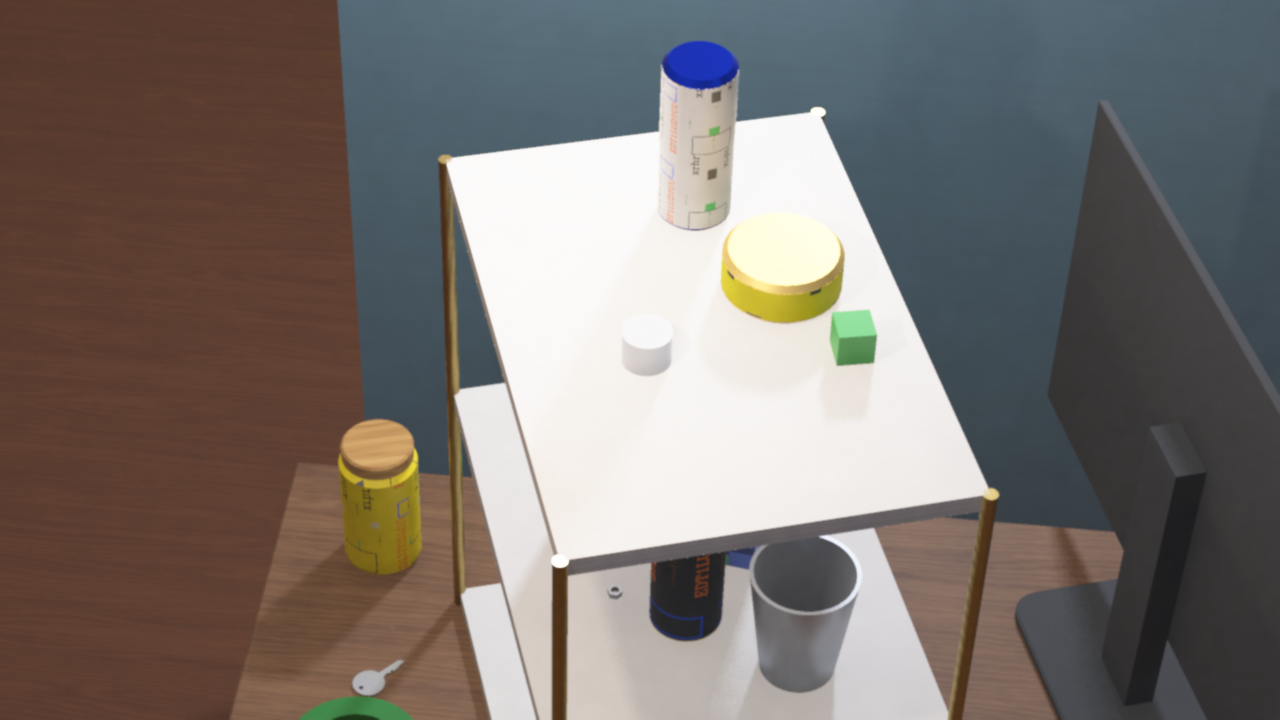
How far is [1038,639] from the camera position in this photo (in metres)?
2.283

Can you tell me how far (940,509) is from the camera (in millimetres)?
1744

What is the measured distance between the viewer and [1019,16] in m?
2.441

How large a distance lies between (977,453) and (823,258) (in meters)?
1.002

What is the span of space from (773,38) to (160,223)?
4.817 ft

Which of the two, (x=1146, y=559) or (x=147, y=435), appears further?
(x=147, y=435)

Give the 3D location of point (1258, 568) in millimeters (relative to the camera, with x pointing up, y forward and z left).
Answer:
(-153, 1985, -454)

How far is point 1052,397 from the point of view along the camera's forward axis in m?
2.380

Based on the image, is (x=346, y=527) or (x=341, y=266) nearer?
(x=346, y=527)

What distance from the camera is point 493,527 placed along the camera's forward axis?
2035 millimetres

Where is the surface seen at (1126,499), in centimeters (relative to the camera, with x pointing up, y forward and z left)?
(-11.5, 223.4, -40.2)

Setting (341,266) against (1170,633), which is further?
(341,266)

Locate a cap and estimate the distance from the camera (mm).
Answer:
(646, 345), 1802 mm

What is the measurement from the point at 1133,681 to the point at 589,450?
2.153 feet

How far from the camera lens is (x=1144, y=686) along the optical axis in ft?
7.282

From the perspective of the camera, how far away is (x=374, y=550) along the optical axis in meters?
2.305

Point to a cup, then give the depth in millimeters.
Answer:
[803, 587], 1933 millimeters

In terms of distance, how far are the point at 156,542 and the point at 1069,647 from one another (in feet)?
4.544

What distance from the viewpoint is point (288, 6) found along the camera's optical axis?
4098 millimetres
